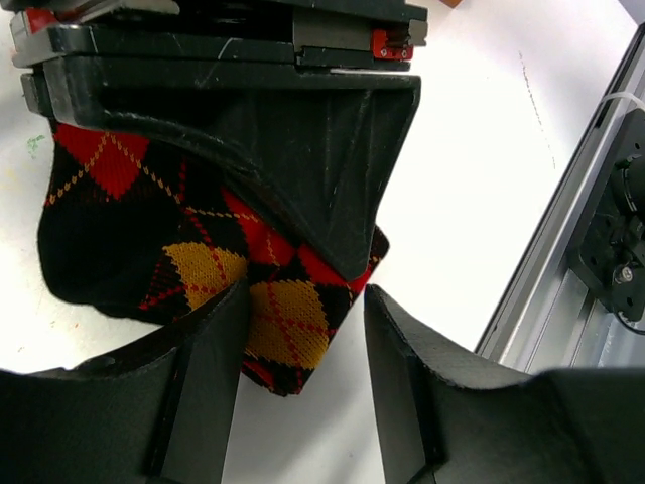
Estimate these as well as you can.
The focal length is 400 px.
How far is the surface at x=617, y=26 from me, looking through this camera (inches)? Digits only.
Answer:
15.8
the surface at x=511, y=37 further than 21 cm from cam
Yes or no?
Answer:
yes
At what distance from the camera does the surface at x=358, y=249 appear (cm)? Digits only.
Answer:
15.2
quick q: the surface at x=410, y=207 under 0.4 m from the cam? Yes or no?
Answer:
yes
